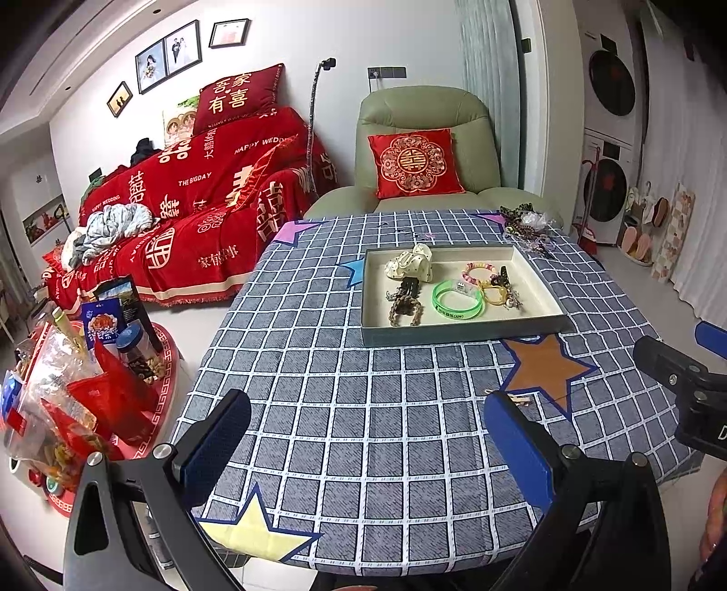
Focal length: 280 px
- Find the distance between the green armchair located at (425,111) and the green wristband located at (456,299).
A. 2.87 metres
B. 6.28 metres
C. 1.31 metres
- C
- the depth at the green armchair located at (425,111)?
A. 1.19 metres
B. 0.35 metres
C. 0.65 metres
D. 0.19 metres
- A
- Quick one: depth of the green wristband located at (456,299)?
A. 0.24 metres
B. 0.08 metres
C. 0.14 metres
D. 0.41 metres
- D
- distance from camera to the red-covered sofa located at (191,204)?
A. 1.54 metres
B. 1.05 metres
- A
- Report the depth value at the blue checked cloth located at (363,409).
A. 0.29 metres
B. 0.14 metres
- A
